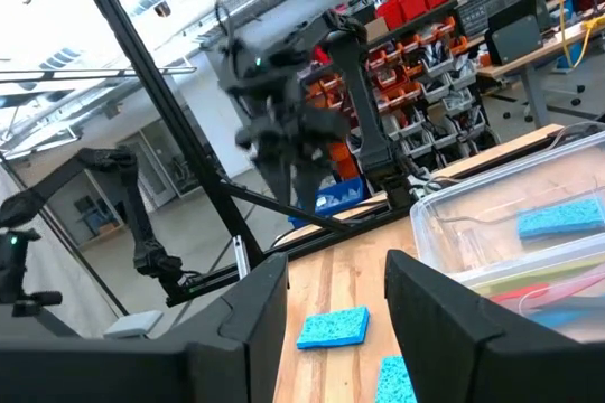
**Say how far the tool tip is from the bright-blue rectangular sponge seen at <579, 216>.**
Roughly 434 millimeters.

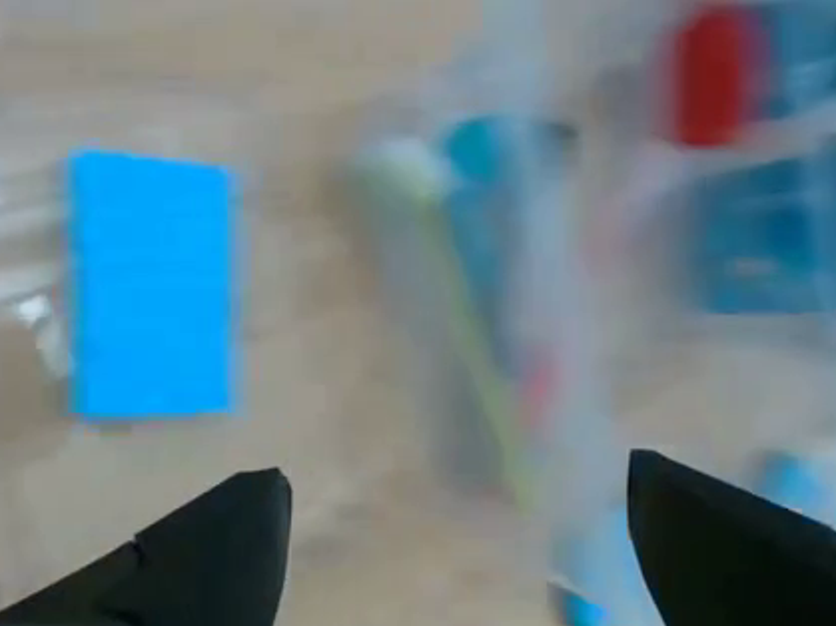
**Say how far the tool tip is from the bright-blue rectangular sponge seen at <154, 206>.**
Roughly 196 millimeters.

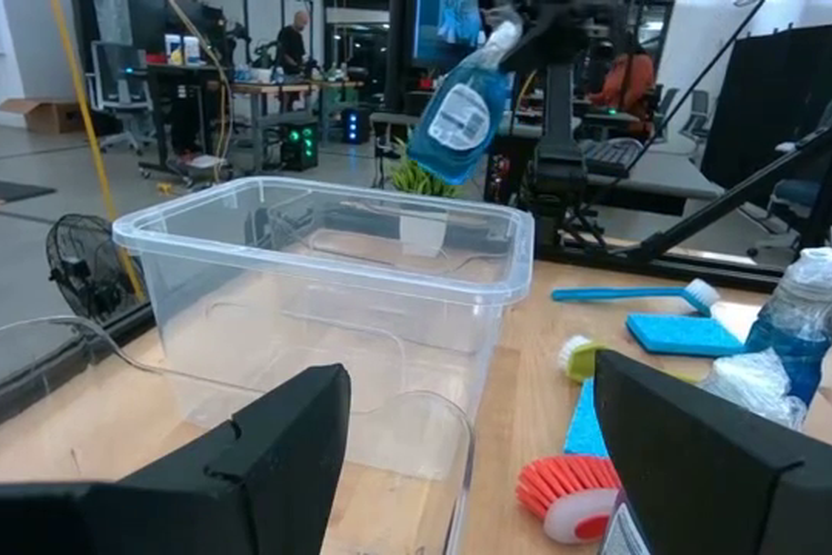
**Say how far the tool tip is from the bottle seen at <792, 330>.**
Roughly 297 millimeters.

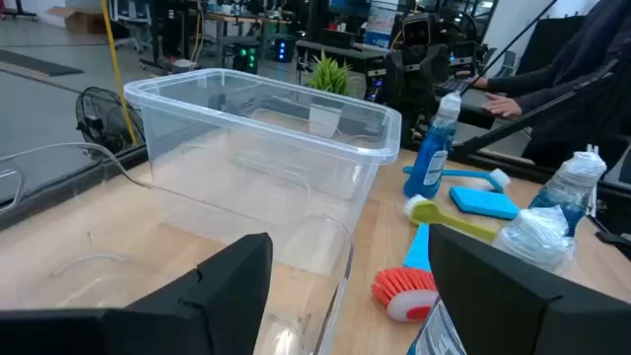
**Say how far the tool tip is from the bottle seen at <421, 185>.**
Roughly 422 millimeters.

